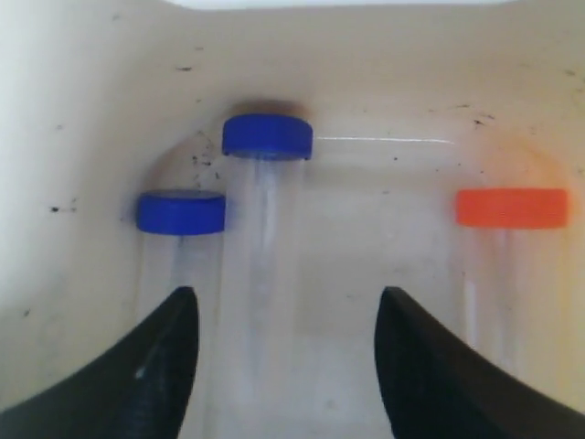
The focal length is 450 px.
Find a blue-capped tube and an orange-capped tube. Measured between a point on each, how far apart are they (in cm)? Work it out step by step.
Blue-capped tube: pixel (267, 136), depth ~ 15.6 cm
Orange-capped tube: pixel (511, 208), depth ~ 16.0 cm
Gap in the image plane ~ 9.0 cm
Depth gap = 16.0 - 15.6 = 0.4 cm
Straight-line distance = sqrt(gap in the image plane**2 + depth gap**2) = sqrt(9.0**2 + 0.4**2) = 9.0 cm
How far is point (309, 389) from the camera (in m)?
0.188
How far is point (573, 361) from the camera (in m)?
0.172
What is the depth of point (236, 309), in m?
0.192
